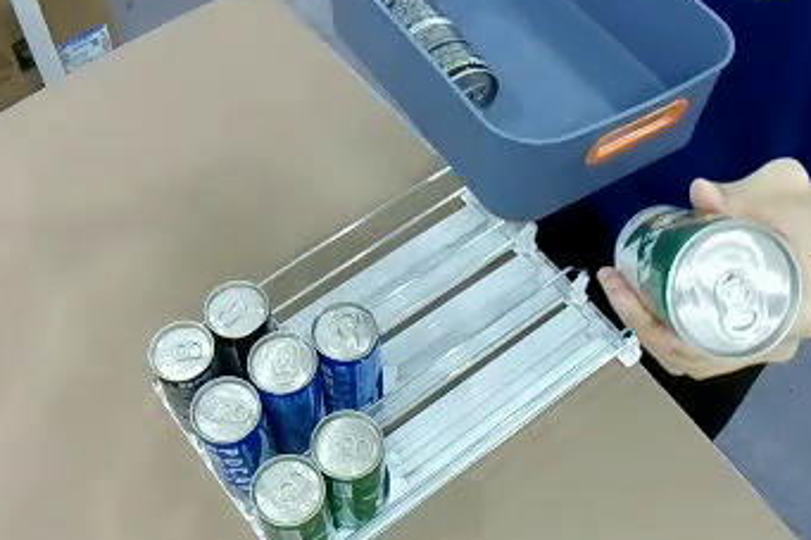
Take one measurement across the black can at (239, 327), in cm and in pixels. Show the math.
Physical size ≈ 4.4 cm
Opposite edges: (216, 337), (269, 316)
Size in the image = √((269 − 216)² + (337 − 316)²) = 57 px
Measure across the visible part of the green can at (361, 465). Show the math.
Physical size ≈ 4.3 cm
Opposite edges: (325, 477), (384, 458)
Size in the image = √((384 − 325)² + (477 − 458)²) = 62 px
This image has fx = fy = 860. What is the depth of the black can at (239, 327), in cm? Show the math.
Distance = focal length × physical size ÷ size in the image = 860 × 4.4 ÷ 57 = 66.4 cm
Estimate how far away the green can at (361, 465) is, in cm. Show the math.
Distance = focal length × physical size ÷ size in the image = 860 × 4.3 ÷ 62 = 59.6 cm
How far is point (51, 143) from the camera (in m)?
0.872
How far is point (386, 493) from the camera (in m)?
0.677
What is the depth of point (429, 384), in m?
0.767
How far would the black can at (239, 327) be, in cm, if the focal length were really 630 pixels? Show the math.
Distance = focal length × physical size ÷ size in the image = 630 × 4.4 ÷ 57 = 48.6 cm
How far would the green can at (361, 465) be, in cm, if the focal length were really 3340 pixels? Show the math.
Distance = focal length × physical size ÷ size in the image = 3340 × 4.3 ÷ 62 = 231.6 cm
